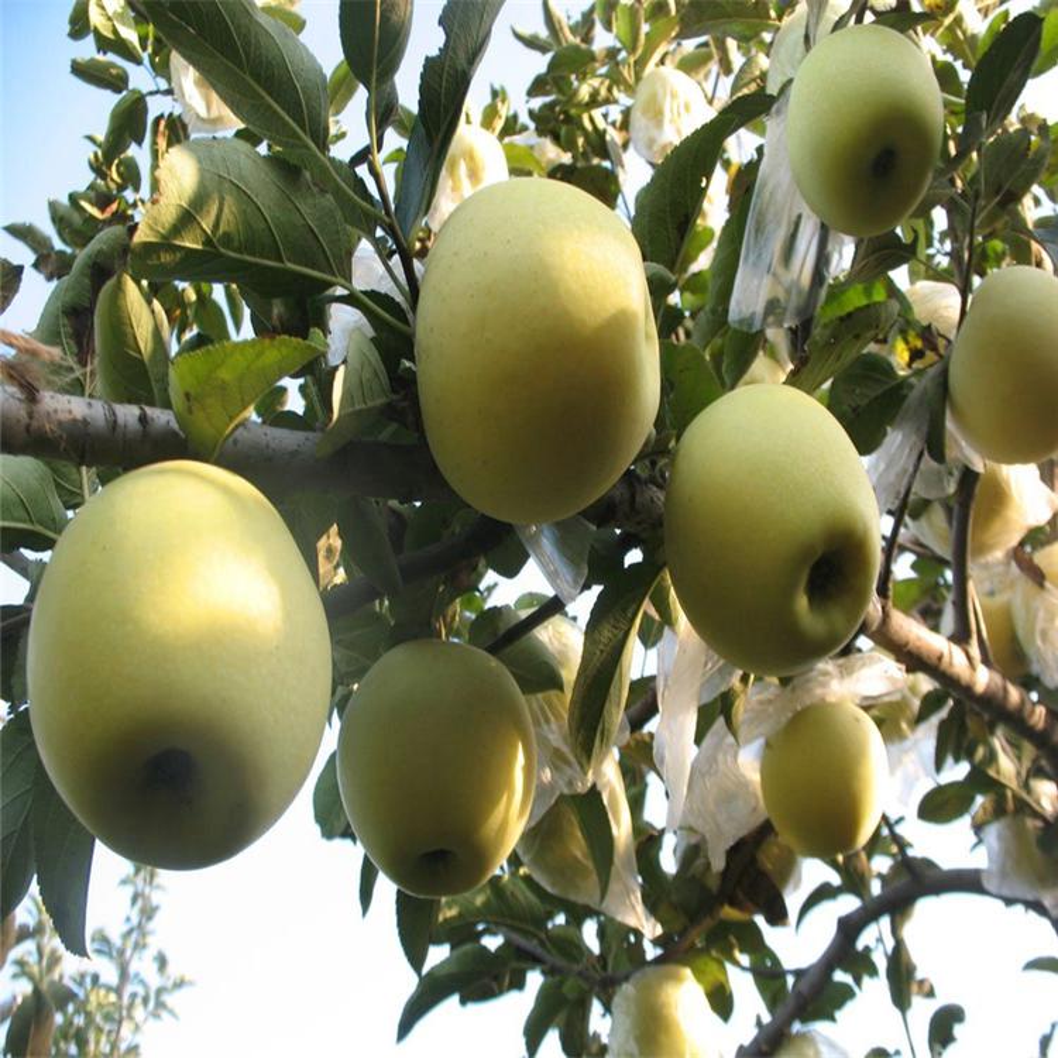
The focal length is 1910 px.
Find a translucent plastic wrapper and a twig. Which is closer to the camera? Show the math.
Translucent plastic wrapper: pixel (782, 243), depth ≈ 60.8 cm
Twig: pixel (962, 557), depth ≈ 75.2 cm
Compare the depths: 60.8 < 75.2
Closer: translucent plastic wrapper
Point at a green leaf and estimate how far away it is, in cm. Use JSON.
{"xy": [240, 223], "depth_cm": 49.6}
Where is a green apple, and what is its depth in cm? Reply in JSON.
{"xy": [177, 665], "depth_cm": 42.2}
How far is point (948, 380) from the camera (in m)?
0.688
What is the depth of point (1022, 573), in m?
0.894
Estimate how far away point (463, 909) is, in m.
0.926
